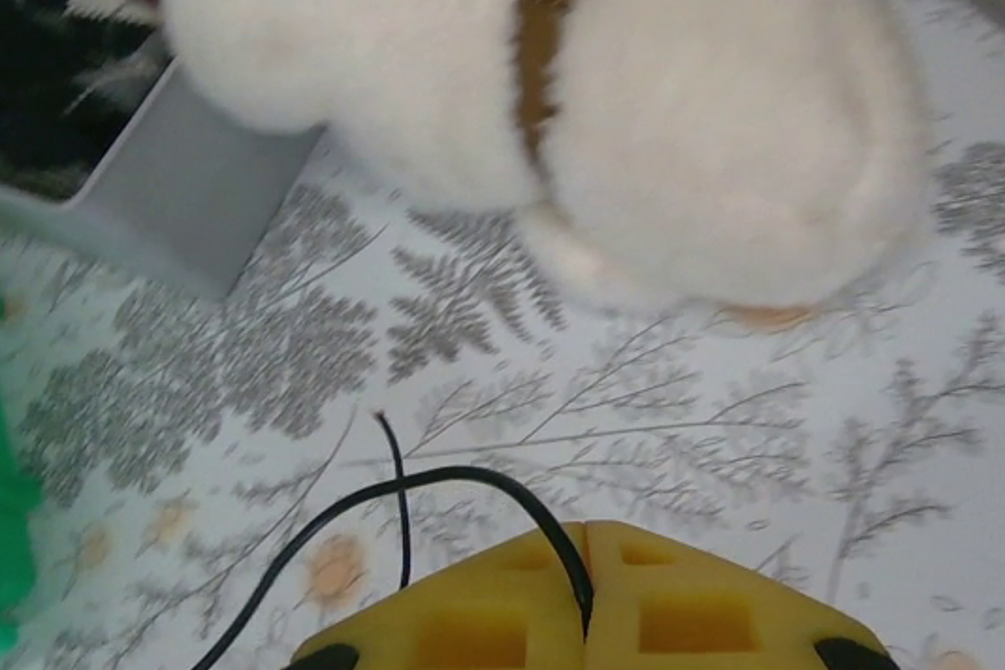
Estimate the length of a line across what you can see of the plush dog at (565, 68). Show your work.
Actual size: about 20.5 cm
Edge pixels: (185, 68), (913, 68)
Size in pixels = 913 - 185 = 728 px
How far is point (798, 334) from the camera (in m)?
0.245
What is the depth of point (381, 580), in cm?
23.5
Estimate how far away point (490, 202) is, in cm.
24.1
